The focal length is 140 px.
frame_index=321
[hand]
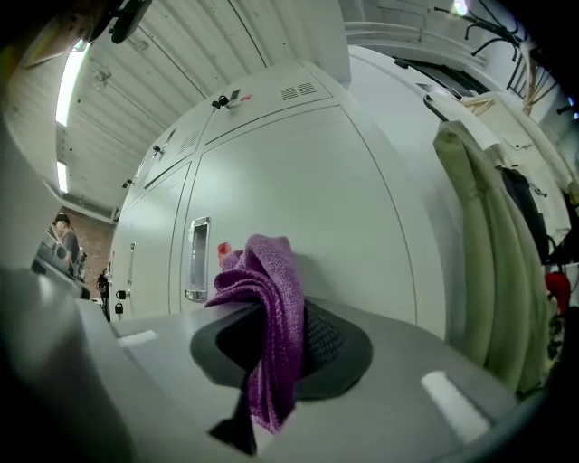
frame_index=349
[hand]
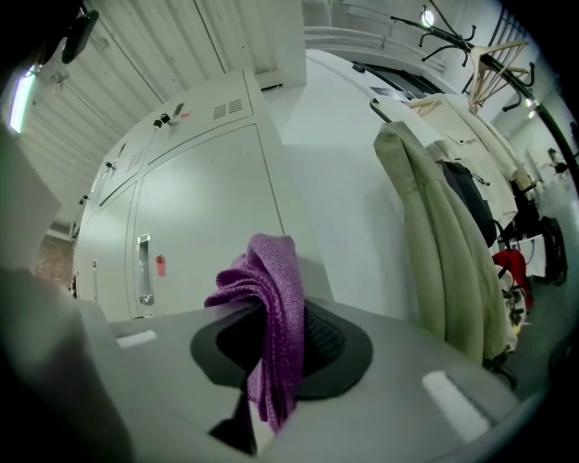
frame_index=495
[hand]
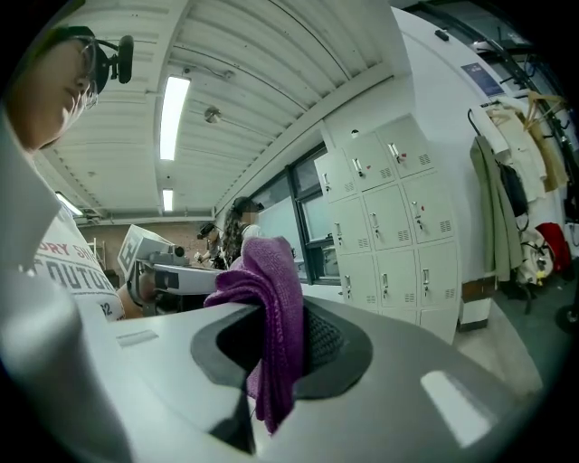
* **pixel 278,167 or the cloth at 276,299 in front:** the cloth at 276,299
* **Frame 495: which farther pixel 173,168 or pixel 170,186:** pixel 170,186
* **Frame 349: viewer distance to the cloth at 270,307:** 3.3 inches
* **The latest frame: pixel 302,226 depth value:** 91.7 inches
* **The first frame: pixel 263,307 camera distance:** 3.4 inches
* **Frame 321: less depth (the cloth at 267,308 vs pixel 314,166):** the cloth at 267,308
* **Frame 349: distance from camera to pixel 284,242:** 4.3 inches
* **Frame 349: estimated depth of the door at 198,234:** 6.2 inches
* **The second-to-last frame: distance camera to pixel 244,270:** 3.9 inches
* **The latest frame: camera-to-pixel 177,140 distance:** 59.1 inches
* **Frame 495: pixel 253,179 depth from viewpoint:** 109.0 inches
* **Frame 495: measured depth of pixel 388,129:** 29.6 inches
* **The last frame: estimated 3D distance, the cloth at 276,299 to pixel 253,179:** 117.4 inches
